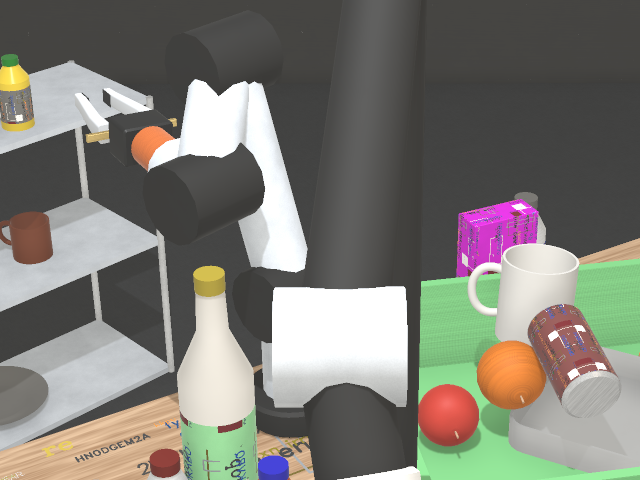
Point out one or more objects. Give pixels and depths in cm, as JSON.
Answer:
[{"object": "mug", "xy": [527, 286], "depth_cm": 153.4}, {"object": "can", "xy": [574, 361], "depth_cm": 143.9}]

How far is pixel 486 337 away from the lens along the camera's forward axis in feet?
5.519

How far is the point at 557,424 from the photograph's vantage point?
1.575 m

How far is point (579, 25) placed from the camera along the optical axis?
4.241 meters

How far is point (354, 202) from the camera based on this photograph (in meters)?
0.770

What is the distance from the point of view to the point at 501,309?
157.3cm

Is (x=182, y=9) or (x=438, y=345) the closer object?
(x=438, y=345)

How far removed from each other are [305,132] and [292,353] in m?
3.335

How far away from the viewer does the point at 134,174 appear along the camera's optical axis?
379.7 centimetres

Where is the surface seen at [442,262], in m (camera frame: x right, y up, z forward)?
(0.299, -0.055, 3.334)

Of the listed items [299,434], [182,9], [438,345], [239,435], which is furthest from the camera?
[182,9]

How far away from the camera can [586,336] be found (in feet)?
4.824

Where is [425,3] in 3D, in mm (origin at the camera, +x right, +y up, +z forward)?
(73, 163, 941)

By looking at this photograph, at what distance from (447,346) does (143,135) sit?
1.509 ft

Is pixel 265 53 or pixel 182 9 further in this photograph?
pixel 182 9

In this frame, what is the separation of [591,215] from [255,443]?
2299mm

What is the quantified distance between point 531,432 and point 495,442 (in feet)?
0.175

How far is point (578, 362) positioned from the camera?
4.712ft
